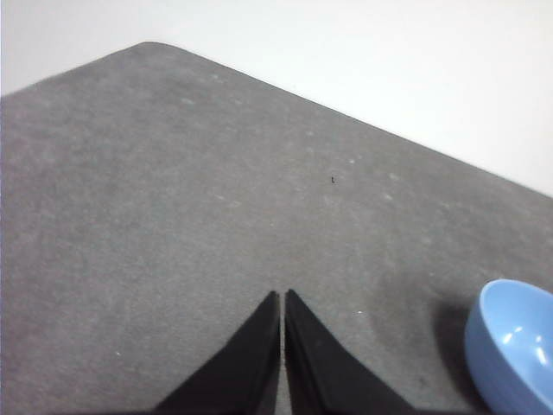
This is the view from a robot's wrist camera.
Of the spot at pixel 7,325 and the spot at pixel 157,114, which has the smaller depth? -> The spot at pixel 7,325.
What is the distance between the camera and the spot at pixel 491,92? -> 66.3 cm.
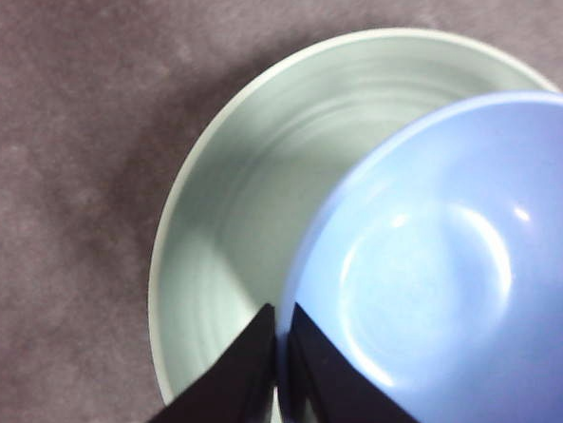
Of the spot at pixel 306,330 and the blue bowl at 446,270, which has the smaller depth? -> The spot at pixel 306,330.
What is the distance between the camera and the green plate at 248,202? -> 17.6 cm.
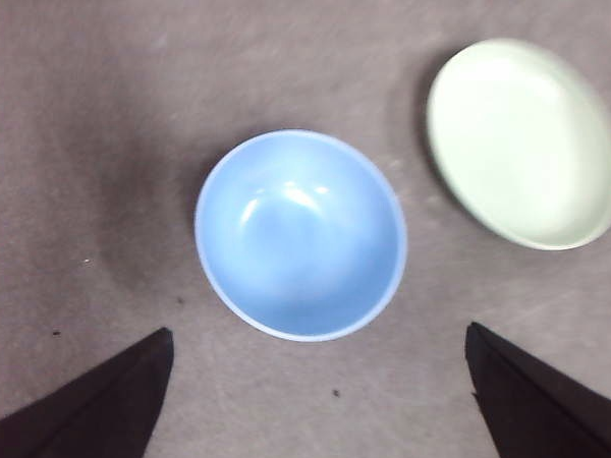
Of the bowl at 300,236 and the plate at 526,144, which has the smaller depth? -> The bowl.
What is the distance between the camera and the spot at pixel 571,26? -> 49.8 cm.
